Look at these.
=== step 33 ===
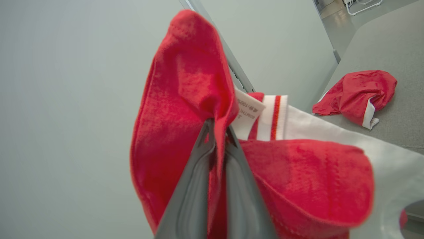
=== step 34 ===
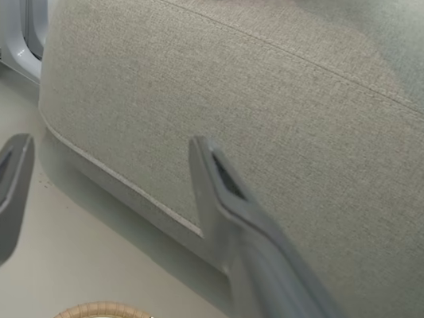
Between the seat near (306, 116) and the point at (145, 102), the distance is 15.6 cm.
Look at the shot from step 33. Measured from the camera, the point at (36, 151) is 38.7 cm away.
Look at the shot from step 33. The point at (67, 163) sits 43.0 cm from the camera.
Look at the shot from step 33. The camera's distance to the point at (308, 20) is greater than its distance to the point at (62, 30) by 67.2 cm.
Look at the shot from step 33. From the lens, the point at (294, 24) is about 99.6 cm away.
